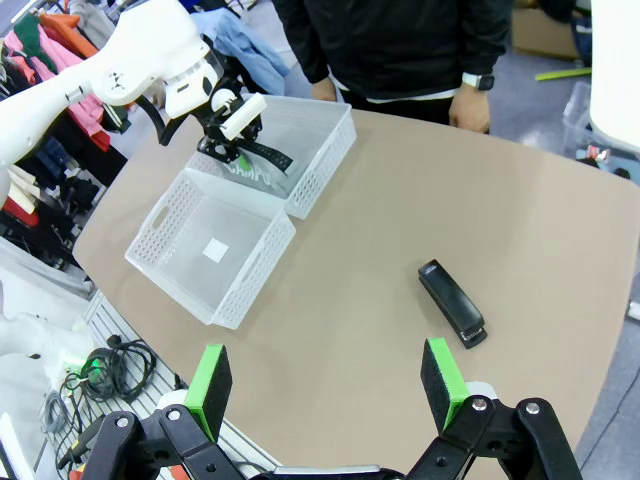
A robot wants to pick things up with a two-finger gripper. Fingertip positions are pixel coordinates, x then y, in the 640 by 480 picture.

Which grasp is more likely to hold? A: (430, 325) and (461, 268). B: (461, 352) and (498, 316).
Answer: A

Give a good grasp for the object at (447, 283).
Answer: [[432, 313], [467, 288]]

